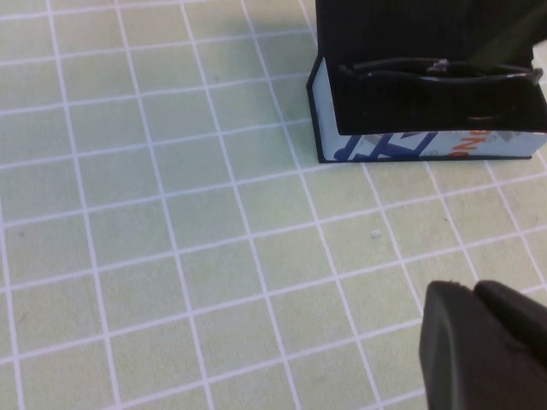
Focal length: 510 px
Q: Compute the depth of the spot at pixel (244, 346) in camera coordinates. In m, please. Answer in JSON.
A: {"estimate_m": 0.30}
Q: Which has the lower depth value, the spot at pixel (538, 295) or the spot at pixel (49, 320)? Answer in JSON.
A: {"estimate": "spot at pixel (49, 320)"}
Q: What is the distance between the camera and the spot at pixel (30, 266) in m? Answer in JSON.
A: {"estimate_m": 0.31}
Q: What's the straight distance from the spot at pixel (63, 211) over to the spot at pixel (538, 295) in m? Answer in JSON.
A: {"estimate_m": 0.31}
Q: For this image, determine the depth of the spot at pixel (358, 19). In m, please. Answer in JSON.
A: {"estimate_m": 0.35}
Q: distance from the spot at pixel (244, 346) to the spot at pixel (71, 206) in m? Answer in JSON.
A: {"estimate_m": 0.14}
